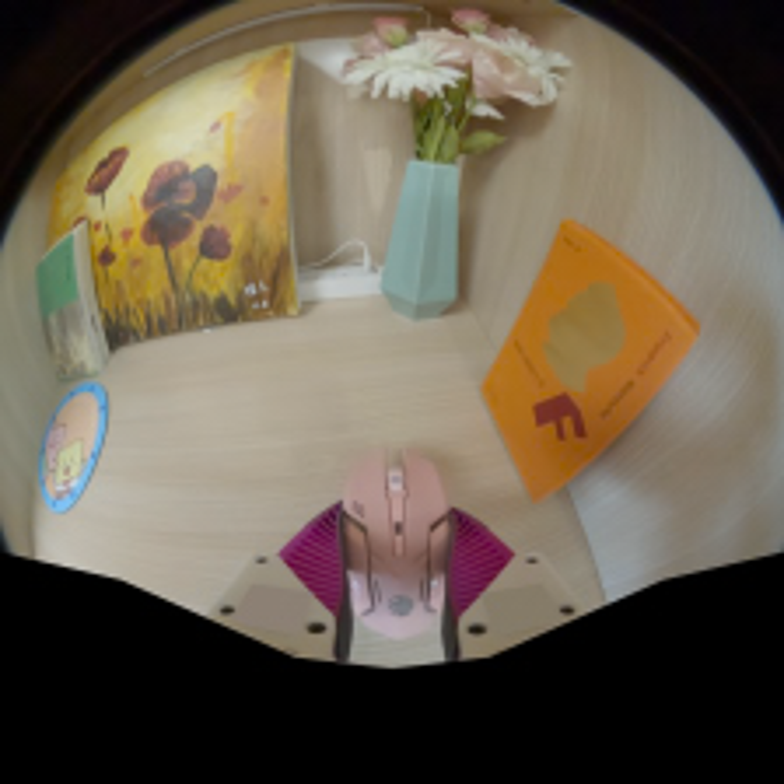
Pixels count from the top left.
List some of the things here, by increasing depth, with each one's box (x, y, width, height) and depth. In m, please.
- orange book: [483, 220, 217, 280], 0.160 m
- teal vase: [382, 161, 76, 157], 0.303 m
- white power strip: [298, 266, 84, 35], 0.394 m

